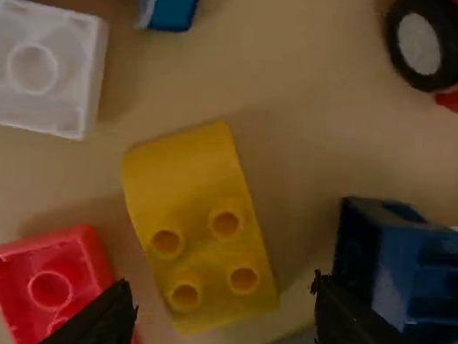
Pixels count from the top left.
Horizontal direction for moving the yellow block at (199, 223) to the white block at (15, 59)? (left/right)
Left.

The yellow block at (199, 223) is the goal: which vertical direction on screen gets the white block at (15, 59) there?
Down.

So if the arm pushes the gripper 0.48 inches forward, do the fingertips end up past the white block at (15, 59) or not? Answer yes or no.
No.

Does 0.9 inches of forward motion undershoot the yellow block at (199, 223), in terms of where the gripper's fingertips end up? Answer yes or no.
No.

